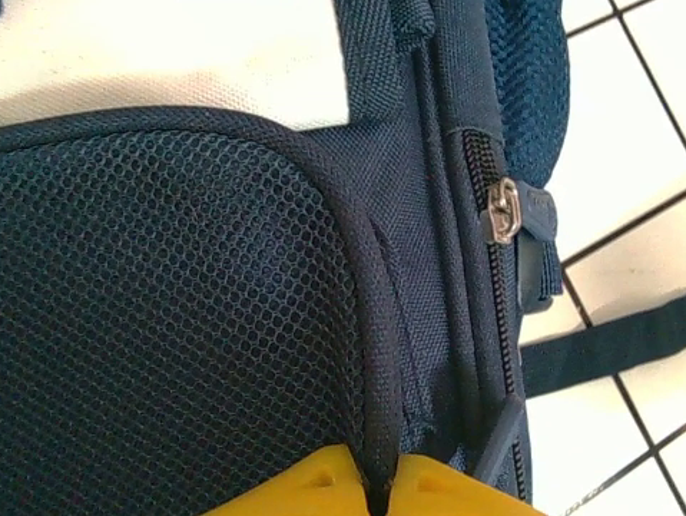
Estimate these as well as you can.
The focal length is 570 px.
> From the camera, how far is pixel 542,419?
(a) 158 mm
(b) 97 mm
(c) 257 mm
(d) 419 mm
c
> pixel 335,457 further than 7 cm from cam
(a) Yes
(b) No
a
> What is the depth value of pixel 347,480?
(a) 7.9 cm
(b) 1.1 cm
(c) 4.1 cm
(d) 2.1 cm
a
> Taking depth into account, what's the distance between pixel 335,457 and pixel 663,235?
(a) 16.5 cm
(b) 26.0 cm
b
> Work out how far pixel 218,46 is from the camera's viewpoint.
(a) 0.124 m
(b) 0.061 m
a
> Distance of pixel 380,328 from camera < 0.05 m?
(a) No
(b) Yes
a
